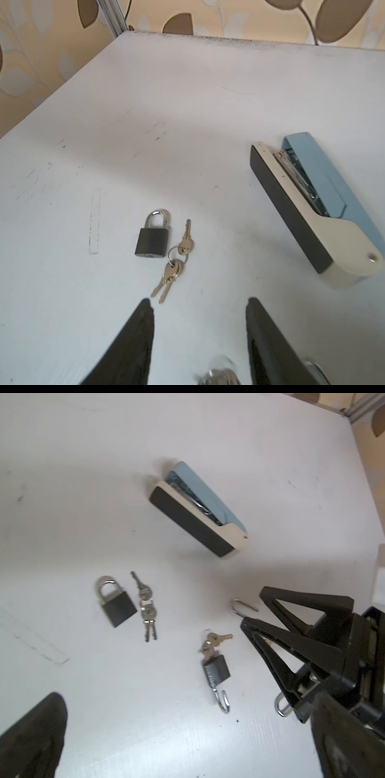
**Give the horizontal offset in the image from the fingertips to the key at [213, 642].**
right: 37 mm

**400 mm forward along the gripper axis — would that still leave it short of the key at [213, 642]?**
no

